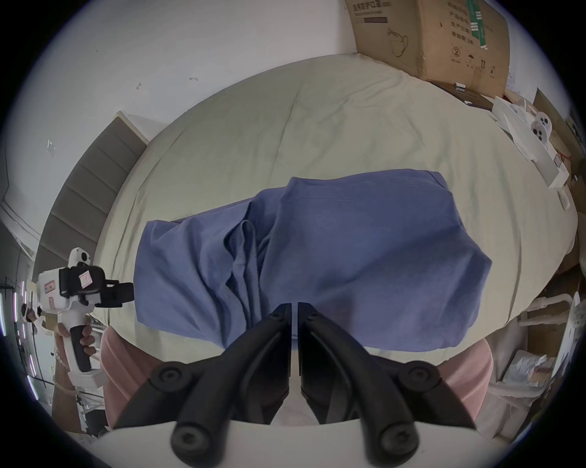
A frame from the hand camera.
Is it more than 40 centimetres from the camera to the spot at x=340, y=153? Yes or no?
No
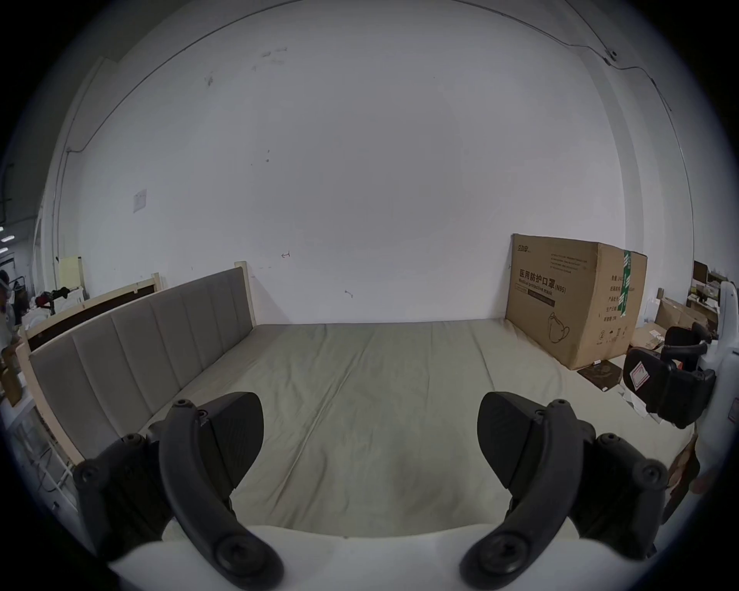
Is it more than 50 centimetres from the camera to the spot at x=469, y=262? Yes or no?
Yes
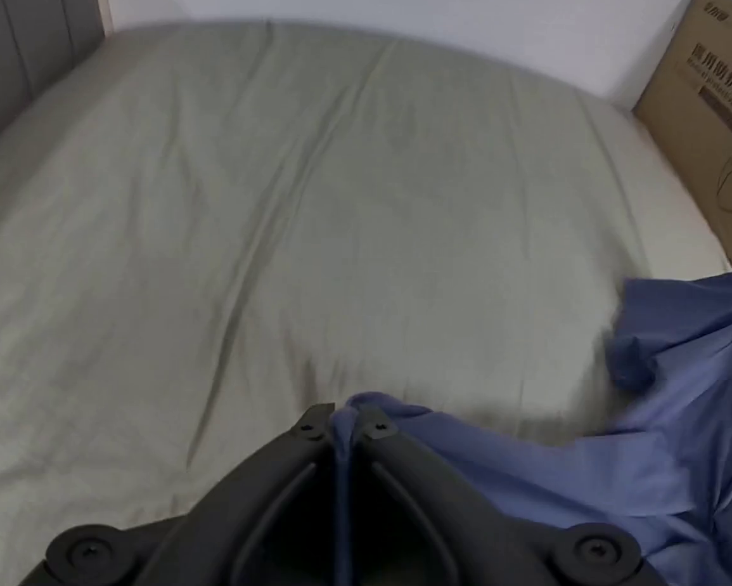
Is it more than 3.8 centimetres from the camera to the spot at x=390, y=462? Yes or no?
Yes
